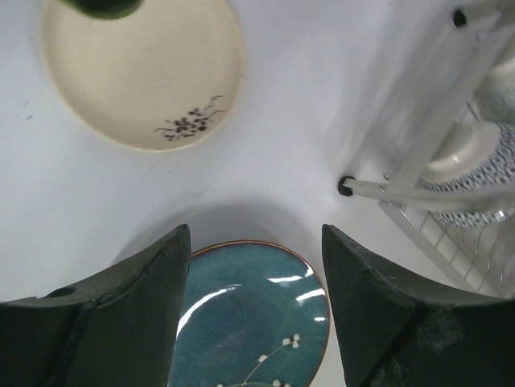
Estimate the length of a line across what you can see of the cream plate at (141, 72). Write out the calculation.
True span ≈ 14.7 cm
Edges: (51, 75), (242, 75)
Span in pixels = 242 − 51 = 191 px
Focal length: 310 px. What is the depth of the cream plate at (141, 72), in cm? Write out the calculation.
Depth = focal length × true span ÷ span in pixels = 310 × 14.7 ÷ 191 = 23.9 cm
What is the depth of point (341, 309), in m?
0.115
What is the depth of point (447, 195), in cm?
23.9
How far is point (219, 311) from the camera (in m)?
0.307
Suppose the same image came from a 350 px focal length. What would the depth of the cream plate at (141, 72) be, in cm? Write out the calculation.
Depth = focal length × true span ÷ span in pixels = 350 × 14.7 ÷ 191 = 26.9 cm
